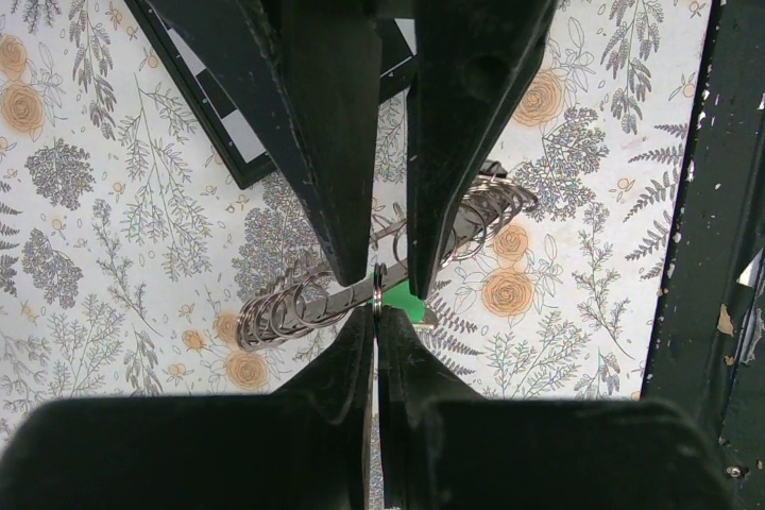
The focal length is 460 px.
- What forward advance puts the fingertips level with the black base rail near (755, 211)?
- Close to 15.2 centimetres.
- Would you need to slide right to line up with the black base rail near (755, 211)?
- Yes
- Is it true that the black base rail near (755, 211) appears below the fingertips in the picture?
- No.
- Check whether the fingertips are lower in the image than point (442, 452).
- No.
